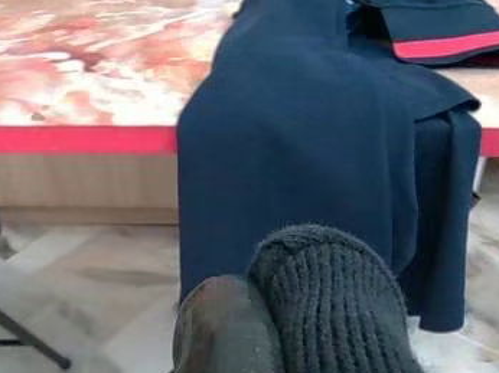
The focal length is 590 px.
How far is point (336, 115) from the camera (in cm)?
31.9
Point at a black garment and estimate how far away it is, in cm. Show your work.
Location: (312, 124)
Opposite edges: (193, 97), (473, 166)
Size in the image = √((473 - 193)² + (166 - 97)²) = 288 px
Physical size ≈ 16.2 cm
Distance from the camera = focal length · physical size / size in the image = 590 · 16.2 / 288 = 33.2 cm
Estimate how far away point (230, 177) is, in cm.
32.8
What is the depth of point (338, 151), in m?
0.313
